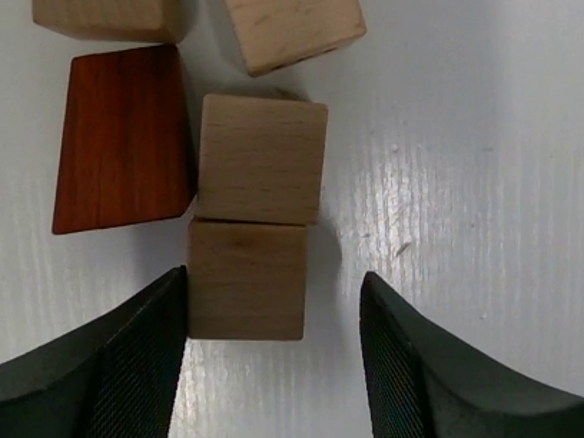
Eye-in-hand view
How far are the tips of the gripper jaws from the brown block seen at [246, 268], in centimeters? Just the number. 1.3
